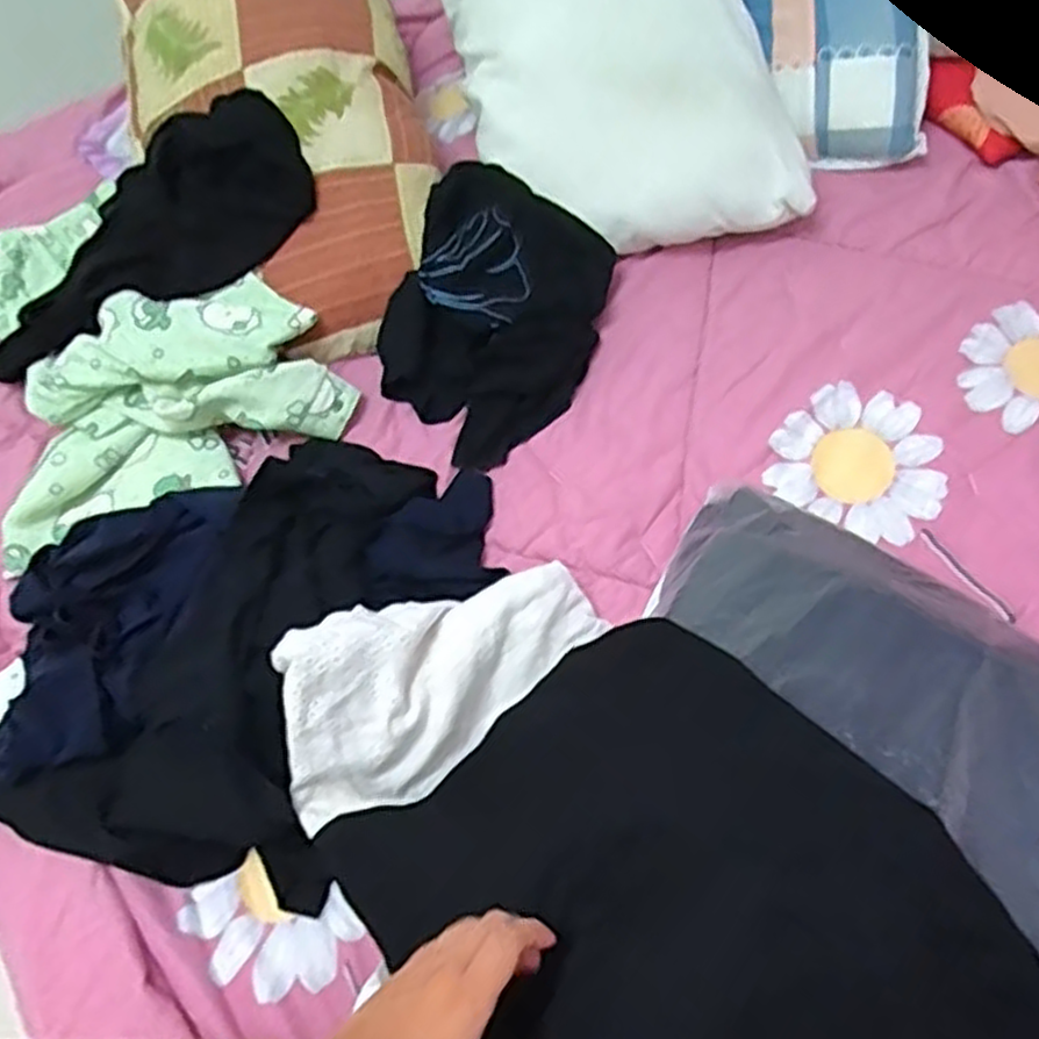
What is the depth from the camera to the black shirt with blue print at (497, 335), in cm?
87.8
